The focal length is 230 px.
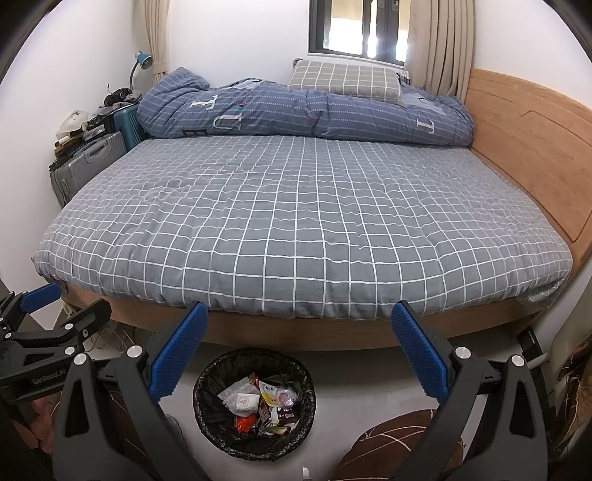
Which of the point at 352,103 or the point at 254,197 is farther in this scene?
the point at 352,103

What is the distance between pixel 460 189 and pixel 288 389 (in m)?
0.824

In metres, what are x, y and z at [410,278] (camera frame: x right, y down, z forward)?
(0.193, 0.066, 0.367)

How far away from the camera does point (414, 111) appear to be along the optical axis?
0.909 metres

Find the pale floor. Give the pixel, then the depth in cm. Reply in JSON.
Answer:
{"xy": [370, 392], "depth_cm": 62.5}

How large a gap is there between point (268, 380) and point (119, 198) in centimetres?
69.5

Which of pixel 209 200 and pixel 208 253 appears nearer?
pixel 208 253

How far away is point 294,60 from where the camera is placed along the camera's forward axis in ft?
3.575

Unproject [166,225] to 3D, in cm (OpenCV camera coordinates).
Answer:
(-28.8, -3.4, 42.5)

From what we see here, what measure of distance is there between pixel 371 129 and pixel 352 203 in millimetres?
620

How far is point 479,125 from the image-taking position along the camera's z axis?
93.0 cm

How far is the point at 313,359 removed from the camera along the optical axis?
73.0 cm

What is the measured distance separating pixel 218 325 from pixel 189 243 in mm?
184

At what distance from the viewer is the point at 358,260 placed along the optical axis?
38.5cm

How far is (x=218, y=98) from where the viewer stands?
2.952 feet

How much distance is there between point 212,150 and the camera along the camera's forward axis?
84.1 centimetres

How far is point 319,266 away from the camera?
368 mm

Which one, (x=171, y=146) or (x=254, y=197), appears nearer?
(x=254, y=197)
